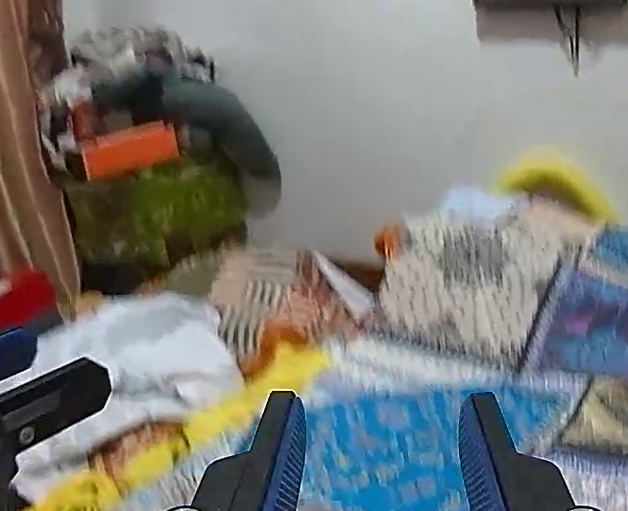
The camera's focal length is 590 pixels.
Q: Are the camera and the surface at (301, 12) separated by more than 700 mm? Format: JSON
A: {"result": true}
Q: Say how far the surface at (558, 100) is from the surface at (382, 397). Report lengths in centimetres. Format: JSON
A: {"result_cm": 117.1}
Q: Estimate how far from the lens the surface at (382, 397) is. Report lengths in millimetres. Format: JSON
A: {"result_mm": 539}
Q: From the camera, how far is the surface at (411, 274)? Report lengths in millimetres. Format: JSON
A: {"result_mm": 795}
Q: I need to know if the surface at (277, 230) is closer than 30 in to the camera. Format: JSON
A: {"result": false}
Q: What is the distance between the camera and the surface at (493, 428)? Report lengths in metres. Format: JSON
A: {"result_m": 0.100}
